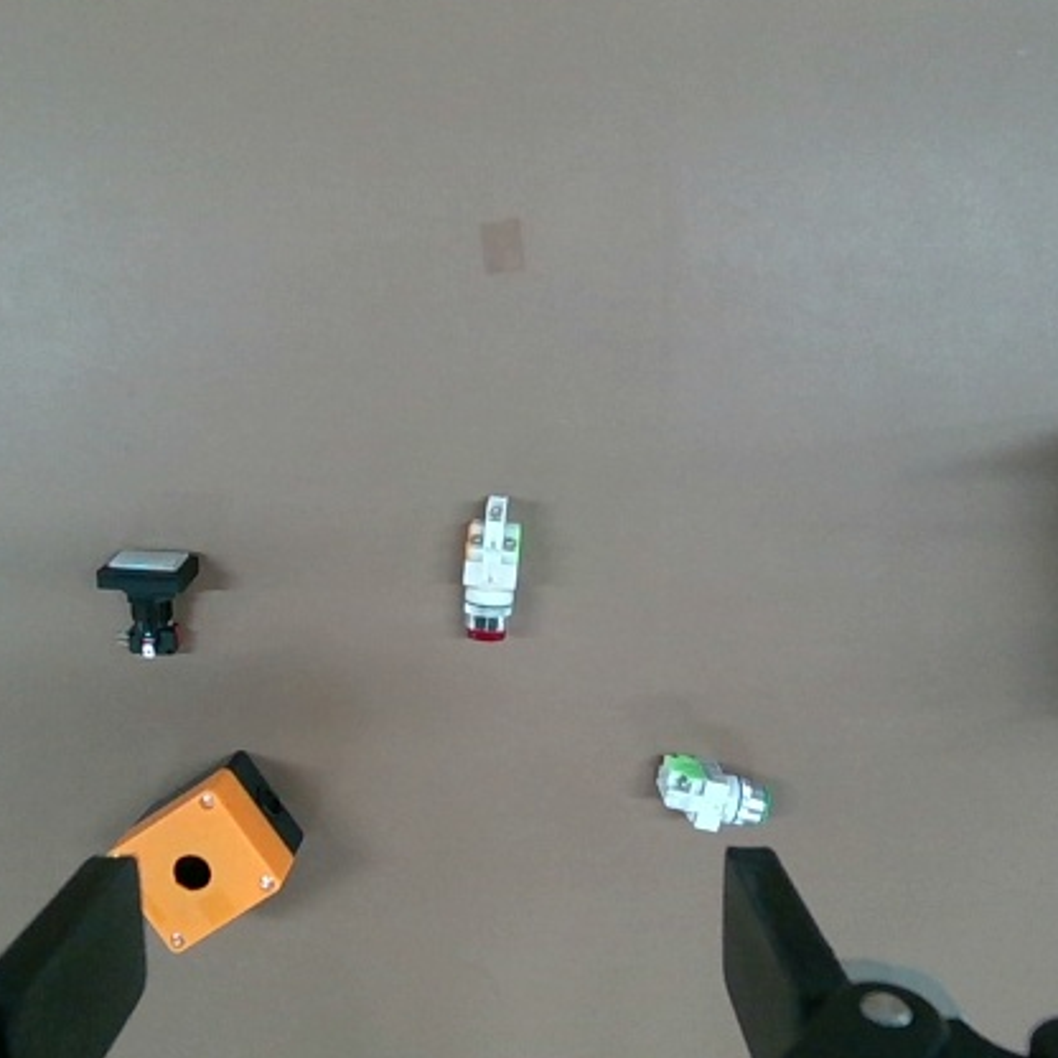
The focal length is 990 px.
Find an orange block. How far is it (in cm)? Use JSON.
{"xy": [214, 853], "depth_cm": 55.4}
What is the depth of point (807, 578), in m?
0.589
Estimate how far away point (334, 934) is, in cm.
62.7
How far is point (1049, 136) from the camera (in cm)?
55.3
